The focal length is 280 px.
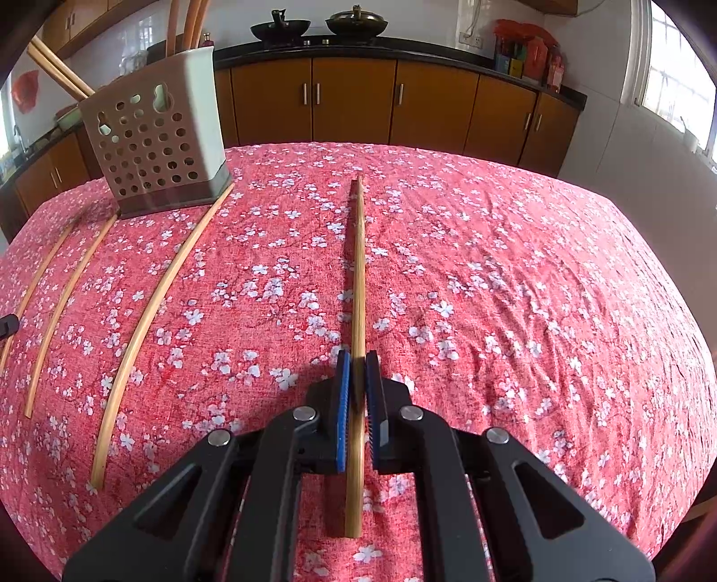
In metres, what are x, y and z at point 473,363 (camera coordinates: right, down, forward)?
(0.061, 0.038, 0.134)

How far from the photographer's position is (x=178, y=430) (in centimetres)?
9.9

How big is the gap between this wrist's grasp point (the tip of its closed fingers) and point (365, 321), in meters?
0.027

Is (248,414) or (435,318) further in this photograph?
(435,318)

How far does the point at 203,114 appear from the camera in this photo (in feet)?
0.540

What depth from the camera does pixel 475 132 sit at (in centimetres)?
119.5

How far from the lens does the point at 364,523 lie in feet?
0.271

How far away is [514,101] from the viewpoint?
1.023m

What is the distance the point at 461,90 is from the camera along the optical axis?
1015 millimetres

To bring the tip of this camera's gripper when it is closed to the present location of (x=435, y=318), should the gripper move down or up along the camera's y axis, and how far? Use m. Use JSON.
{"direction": "up", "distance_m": 0.021}

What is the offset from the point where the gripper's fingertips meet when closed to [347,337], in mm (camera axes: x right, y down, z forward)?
(-6, -12, 11)

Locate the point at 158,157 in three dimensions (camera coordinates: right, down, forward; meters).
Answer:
(-0.173, -0.116, 0.173)

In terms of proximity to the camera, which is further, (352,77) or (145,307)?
(352,77)

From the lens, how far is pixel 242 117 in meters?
1.056

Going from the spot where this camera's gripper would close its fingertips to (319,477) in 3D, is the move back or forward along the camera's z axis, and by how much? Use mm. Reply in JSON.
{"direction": "back", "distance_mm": 34}

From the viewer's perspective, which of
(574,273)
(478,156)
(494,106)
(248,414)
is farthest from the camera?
(478,156)

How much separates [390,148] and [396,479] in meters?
0.341

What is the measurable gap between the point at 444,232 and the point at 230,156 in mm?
267

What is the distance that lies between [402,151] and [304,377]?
30.0 cm

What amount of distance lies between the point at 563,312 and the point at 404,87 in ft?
4.234

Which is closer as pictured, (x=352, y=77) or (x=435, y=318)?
(x=435, y=318)

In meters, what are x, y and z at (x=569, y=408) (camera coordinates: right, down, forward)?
(0.119, 0.067, 0.112)

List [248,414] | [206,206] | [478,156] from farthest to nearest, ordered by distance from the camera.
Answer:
[478,156] > [206,206] > [248,414]

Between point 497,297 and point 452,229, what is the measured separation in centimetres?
7.1

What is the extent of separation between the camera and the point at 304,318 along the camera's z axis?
147 mm

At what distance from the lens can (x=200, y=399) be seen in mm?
112

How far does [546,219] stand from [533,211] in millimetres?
19
